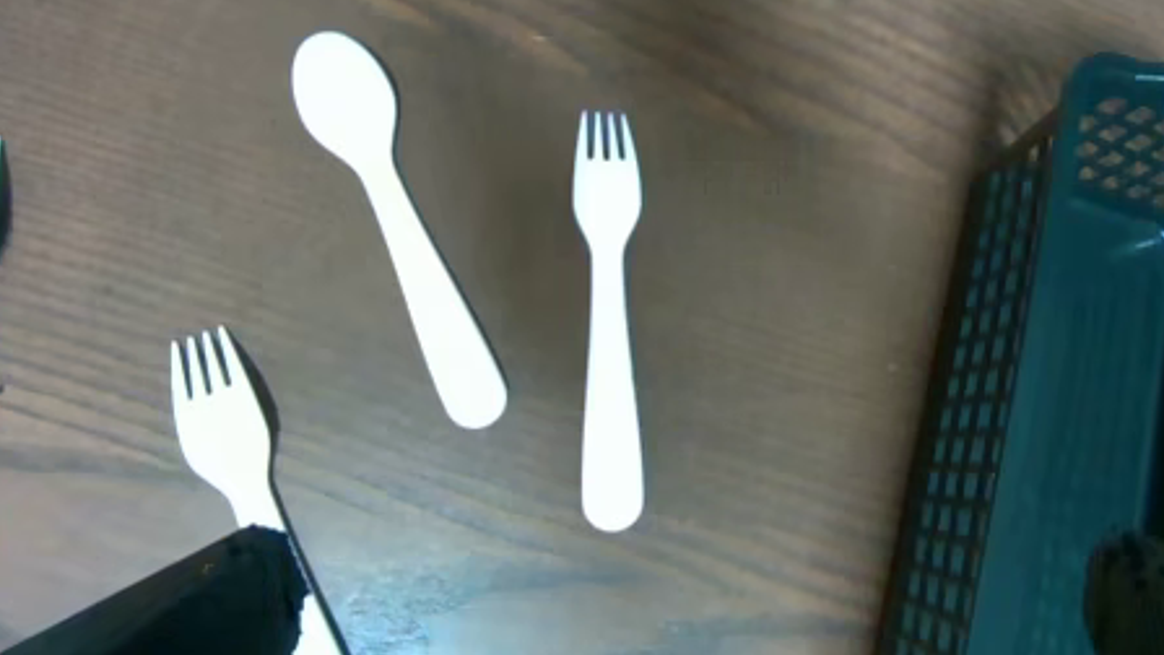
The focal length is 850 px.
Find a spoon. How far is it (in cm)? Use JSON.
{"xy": [341, 81], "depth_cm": 31.8}
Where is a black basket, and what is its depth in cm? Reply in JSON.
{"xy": [1149, 393], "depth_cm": 35.8}
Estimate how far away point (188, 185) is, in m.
0.30
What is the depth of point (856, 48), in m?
0.36
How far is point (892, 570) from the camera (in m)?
0.33
